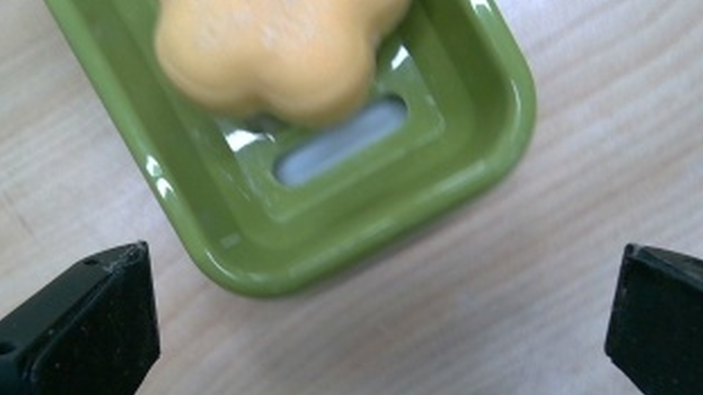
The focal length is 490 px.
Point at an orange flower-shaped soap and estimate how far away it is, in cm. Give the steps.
Position in the image: (267, 46)
Edges: (158, 55), (372, 55)
Apparent size = 372 - 158 = 214 px
Real size ~ 4.9 cm
Depth = focal length * real size / apparent size = 490 * 4.9 / 214 = 11.2 cm
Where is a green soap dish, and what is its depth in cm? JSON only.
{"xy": [273, 233], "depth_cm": 14.6}
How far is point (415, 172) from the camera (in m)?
0.142
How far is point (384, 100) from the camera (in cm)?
14.5
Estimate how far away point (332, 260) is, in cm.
12.2
